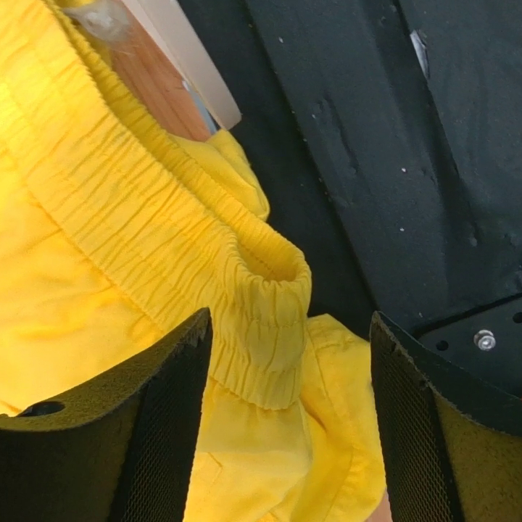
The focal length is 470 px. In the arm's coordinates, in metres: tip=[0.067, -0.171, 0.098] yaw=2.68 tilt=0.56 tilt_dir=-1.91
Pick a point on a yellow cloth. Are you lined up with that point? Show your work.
Yellow cloth: at (40, 227)
Going straight down, the gripper lands at: (296, 295)
Gap right in the image ≈ -0.099 m
Gap up in the image ≈ 0.021 m
Image right, in the arm's axes = (cos(yaw), sin(yaw)) = (cos(2.68), sin(2.68)) = (-0.895, 0.445)
Image up, in the arm's axes = (-sin(yaw), cos(yaw)) = (-0.445, -0.895)
Move = gap right · image right + gap up · image up = -0.099 · (-0.895, 0.445) + 0.021 · (-0.445, -0.895) = (0.079, -0.063) m
New position = tip + move = (0.067, -0.171) + (0.079, -0.063) = (0.146, -0.234) m
Distance to move = √(0.079² + (-0.063)²) = 0.101 m
Lined up (within 0.02 m)? 0.101 ≥ 0.02, so no
